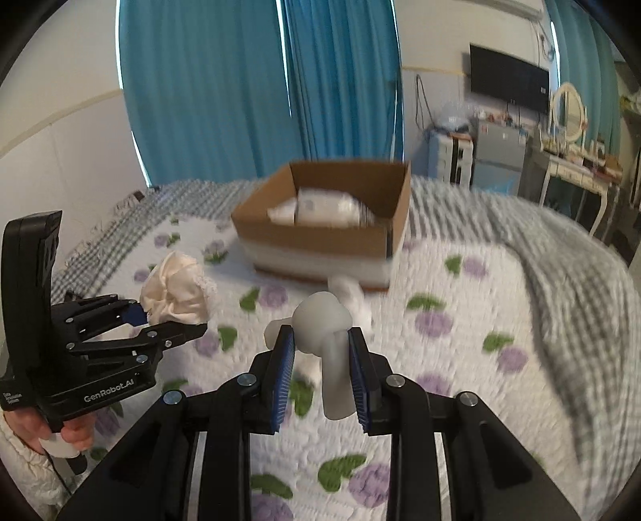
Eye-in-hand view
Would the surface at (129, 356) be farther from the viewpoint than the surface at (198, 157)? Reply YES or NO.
NO
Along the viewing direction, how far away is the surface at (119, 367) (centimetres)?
Approximately 8.9 cm.
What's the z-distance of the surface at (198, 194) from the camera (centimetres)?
66.6 cm, roughly.
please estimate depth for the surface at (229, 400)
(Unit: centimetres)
6.4 cm from the camera.
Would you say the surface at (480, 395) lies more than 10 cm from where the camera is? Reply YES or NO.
YES
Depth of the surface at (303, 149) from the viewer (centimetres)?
Maybe 209.5 cm.
